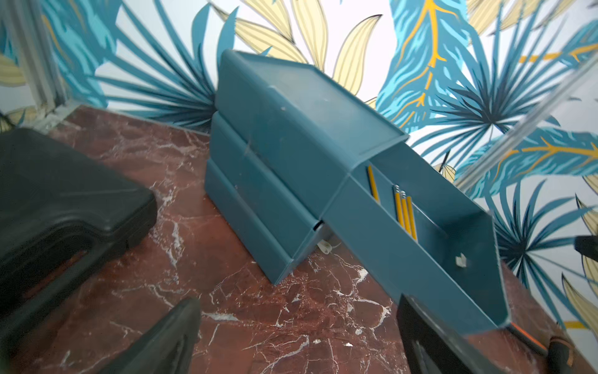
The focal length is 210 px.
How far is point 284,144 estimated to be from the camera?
216mm

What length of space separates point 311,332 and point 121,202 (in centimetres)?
28.7

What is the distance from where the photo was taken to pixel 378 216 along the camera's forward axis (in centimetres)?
17.6

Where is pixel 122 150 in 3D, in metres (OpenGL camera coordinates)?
(-0.314, 0.060, -0.372)

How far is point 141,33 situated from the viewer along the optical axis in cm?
38.5

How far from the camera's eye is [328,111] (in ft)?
0.826

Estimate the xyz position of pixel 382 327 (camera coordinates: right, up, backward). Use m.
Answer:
(0.135, -0.213, -0.338)

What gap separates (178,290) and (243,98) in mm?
234

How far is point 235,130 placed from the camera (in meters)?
0.269

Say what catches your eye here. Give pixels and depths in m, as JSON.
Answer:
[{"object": "flat black case", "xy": [64, 207], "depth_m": 0.216}]

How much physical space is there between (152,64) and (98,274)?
1.223 feet

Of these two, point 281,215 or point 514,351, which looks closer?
point 281,215

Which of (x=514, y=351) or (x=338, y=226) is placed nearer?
(x=338, y=226)

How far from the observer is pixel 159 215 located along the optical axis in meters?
0.318

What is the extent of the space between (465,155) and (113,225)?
962 millimetres

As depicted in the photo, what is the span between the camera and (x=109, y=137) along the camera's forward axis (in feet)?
1.246

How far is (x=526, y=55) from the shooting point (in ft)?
1.778

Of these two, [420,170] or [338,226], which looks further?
[420,170]
